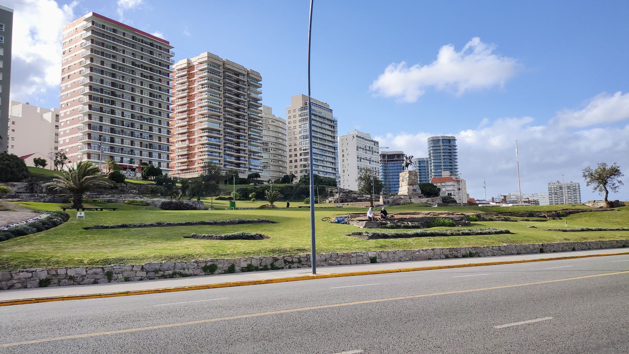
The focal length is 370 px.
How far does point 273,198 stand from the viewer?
61750mm

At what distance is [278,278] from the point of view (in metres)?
14.3

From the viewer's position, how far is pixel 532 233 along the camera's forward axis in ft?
94.7

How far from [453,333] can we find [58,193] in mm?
64248

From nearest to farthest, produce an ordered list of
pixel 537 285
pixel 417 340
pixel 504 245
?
1. pixel 417 340
2. pixel 537 285
3. pixel 504 245

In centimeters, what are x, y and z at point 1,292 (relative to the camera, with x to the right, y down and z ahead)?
(-1061, 393, 1238)

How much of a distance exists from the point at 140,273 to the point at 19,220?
14.5m

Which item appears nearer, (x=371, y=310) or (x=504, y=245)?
(x=371, y=310)

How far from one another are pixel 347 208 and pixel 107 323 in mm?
53021

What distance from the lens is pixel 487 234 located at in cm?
2739

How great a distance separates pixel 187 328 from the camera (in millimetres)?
6742

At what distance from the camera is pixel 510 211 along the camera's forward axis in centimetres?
4994

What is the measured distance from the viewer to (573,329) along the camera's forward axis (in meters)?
6.35

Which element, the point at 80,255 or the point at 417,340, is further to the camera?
the point at 80,255

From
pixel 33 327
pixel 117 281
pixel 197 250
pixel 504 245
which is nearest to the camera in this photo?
pixel 33 327

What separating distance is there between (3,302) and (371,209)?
24.0 metres

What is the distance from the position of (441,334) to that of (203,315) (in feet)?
15.8

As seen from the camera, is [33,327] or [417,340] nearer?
[417,340]

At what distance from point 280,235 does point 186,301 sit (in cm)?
1457

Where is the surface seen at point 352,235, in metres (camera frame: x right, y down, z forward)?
(2.56, 3.98, 24.83)

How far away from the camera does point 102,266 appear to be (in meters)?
14.7

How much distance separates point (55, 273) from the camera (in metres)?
14.0

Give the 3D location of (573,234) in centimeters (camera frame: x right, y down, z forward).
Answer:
(2085, 465, 2934)
